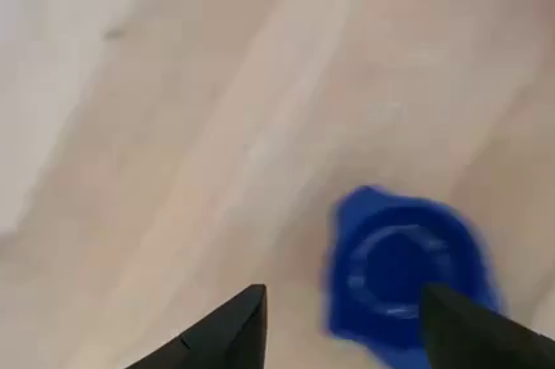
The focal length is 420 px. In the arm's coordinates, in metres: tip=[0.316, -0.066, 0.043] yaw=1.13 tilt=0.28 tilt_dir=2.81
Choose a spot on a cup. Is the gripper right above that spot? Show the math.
Cup: at (401, 273)
Spot straight below the gripper: (342, 286)
Gap right in the image ≈ 0.019 m
Gap up in the image ≈ 0.004 m
Image right, in the arm's axes = (cos(yaw), sin(yaw)) = (cos(1.13), sin(1.13)) = (0.427, 0.904)
Image up, in the arm's axes = (-sin(yaw), cos(yaw)) = (-0.904, 0.427)
Move = gap right × image right + gap up × image up = 0.019 × (0.427, 0.904) + 0.004 × (-0.904, 0.427) = (0.004, 0.019) m
New position = tip + move = (0.316, -0.066) + (0.004, 0.019) = (0.320, -0.047) m
Length of the move = √(0.004² + 0.019²) = 0.019 m
Lined up (within 0.02 m)? 0.019 < 0.02, so yes
